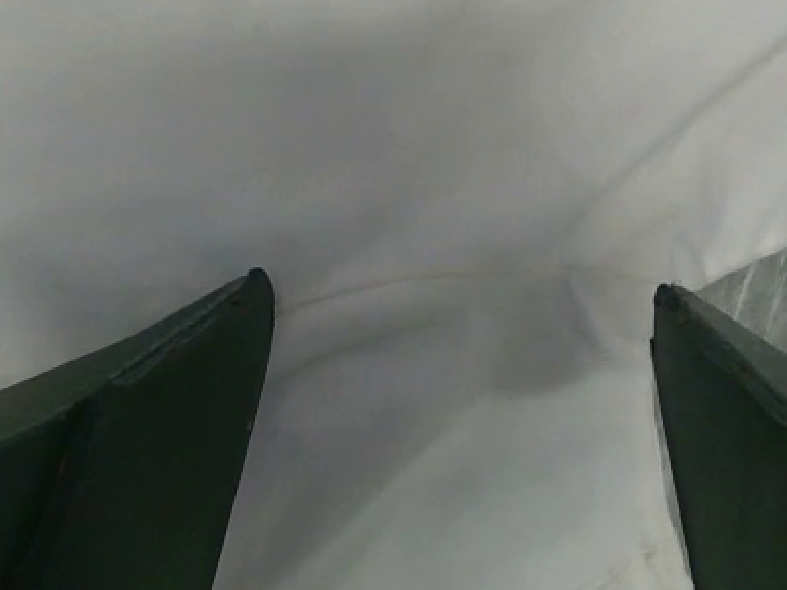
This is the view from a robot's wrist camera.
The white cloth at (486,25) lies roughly 6 centimeters from the fingertips.
